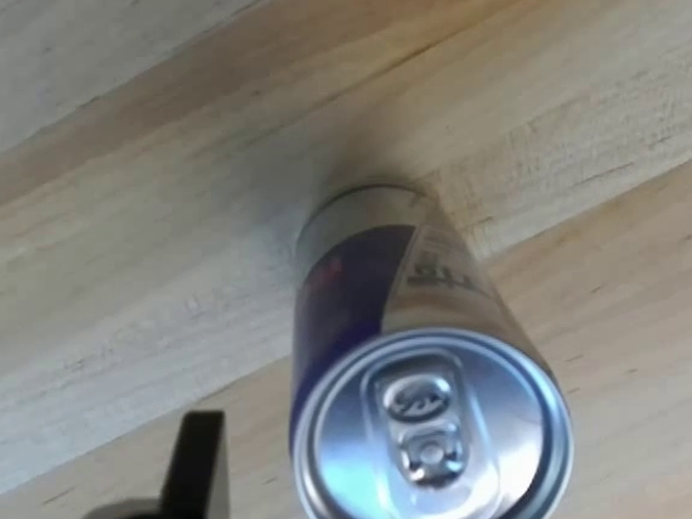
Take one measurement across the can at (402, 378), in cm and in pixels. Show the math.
Physical size ~ 4.7 cm
Endpoints: (294, 378), (552, 378)
Apparent size = 552 - 294 = 258 px
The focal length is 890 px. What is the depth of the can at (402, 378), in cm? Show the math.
Depth = focal length * physical size / apparent size = 890 * 4.7 / 258 = 16.2 cm
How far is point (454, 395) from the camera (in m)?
0.159
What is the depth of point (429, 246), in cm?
20.5
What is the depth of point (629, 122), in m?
0.270
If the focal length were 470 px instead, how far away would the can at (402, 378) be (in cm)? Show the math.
Depth = focal length * physical size / apparent size = 470 * 4.7 / 258 = 8.6 cm
